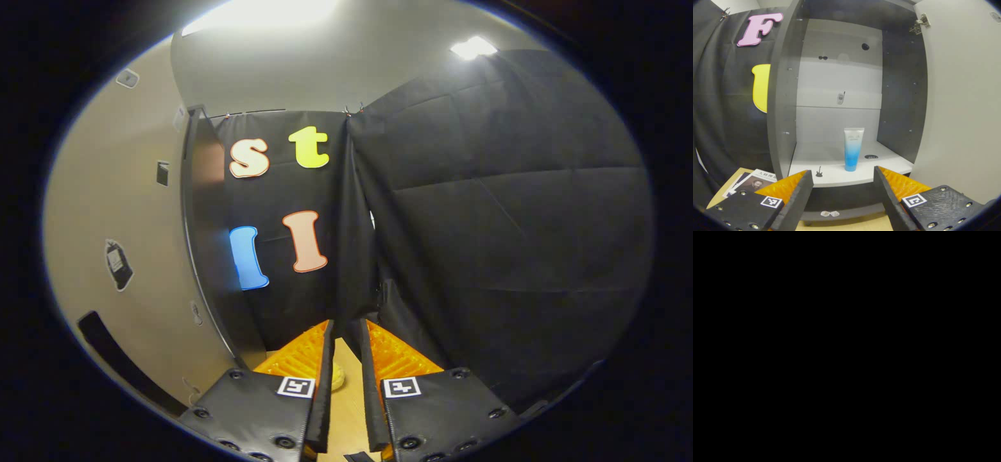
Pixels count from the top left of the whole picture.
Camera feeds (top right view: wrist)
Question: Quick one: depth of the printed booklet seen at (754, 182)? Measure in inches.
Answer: Roughly 16 inches

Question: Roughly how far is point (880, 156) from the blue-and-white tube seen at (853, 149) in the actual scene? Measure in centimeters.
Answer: Roughly 17 centimeters

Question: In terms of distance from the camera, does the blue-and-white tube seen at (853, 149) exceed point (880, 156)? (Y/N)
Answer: N

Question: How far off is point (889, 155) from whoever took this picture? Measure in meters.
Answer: Roughly 0.44 meters

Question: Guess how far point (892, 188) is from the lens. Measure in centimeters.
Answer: Roughly 10 centimeters

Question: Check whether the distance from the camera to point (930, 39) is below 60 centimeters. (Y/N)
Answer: Y

